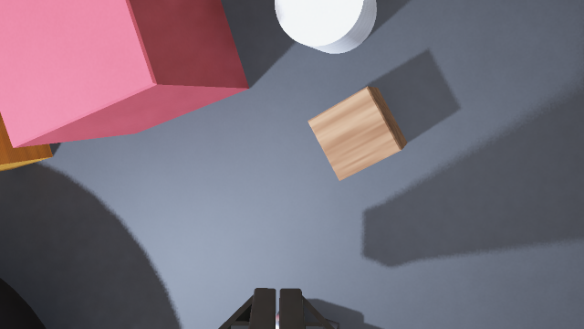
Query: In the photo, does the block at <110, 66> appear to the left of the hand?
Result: Yes.
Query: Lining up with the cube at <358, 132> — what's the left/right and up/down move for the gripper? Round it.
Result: 2 cm to the right; 5 cm up.
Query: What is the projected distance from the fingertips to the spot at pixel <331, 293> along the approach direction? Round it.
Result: 3 cm.
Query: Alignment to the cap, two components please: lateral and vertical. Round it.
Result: 1 cm to the right; 9 cm up.
